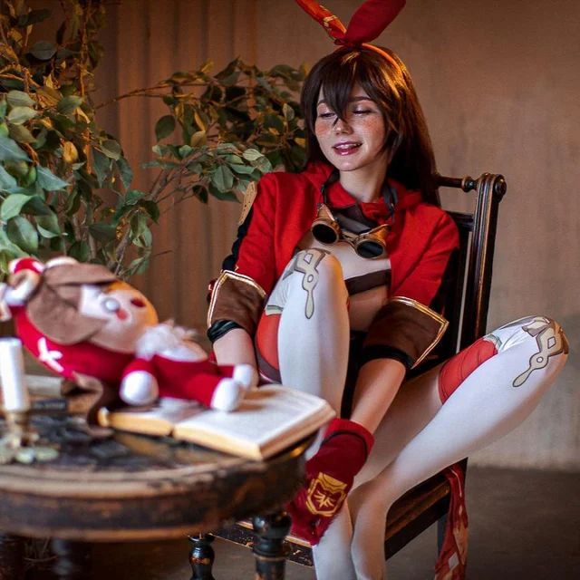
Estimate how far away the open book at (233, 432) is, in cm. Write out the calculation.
Edges: (111, 428), (320, 398)
Real size ≈ 25.0 cm
Size in pixels = √((320 - 111)² + (428 - 398)²) = 211 px
Focal length ≈ 1340 px
Depth = focal length · real size / size in pixels = 1340 · 25.0 / 211 = 158.8 cm
